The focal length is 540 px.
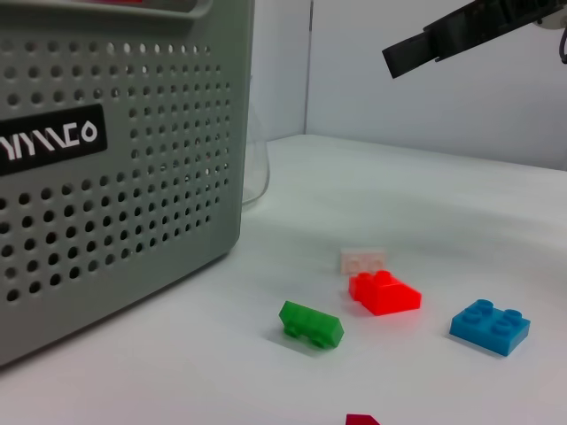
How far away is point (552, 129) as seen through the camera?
73.3 centimetres

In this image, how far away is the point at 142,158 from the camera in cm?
28.0

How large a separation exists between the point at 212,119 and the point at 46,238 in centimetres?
12.3

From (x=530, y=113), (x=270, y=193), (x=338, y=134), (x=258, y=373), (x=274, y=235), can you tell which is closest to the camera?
(x=258, y=373)

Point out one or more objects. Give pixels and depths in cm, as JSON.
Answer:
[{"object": "bright red block", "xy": [383, 293], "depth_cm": 31.0}, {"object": "green block", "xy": [310, 325], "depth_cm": 27.4}, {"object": "grey-green perforated storage bin", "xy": [107, 177], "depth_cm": 26.3}, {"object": "blue block", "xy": [489, 325], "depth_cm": 29.1}, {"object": "pale block", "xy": [362, 258], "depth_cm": 36.5}]

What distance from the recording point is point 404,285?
0.316 meters

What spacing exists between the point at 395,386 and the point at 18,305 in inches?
6.79

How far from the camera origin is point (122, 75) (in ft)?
0.848

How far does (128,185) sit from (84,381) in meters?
0.095

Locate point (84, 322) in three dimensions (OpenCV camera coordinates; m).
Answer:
(-0.097, 0.053, 0.272)

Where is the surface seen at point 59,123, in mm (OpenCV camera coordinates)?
(-94, -40, 235)

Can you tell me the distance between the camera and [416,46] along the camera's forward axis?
0.346 metres

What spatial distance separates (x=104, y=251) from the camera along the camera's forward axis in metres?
0.270

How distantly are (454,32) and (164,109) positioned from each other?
18.5 cm

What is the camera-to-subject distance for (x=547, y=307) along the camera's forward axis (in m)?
0.333

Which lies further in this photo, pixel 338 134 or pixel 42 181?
pixel 338 134

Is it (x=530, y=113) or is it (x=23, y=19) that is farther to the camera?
(x=530, y=113)

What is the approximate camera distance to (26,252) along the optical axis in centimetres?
23.4
